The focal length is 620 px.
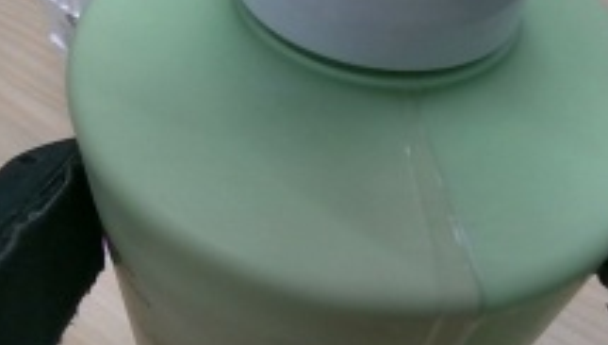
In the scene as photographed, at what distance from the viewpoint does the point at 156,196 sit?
6.1cm

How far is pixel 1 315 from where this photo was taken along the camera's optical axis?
6.6cm

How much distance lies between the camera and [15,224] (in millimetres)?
69

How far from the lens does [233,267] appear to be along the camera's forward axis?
2.28 inches

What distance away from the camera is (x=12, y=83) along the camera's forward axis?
31.8 centimetres

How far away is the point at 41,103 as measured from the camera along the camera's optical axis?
1.022ft

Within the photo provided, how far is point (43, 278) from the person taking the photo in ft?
0.242

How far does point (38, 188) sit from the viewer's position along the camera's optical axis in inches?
2.98

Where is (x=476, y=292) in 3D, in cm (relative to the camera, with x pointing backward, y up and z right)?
(-5.8, -1.1, 1.6)

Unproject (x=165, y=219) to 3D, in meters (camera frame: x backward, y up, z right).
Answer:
(-0.060, -0.004, -0.013)

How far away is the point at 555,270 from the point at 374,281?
0.018 meters

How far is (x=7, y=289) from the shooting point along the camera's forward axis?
0.219 ft

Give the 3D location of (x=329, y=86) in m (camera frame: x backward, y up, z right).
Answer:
(-0.066, 0.009, 0.003)
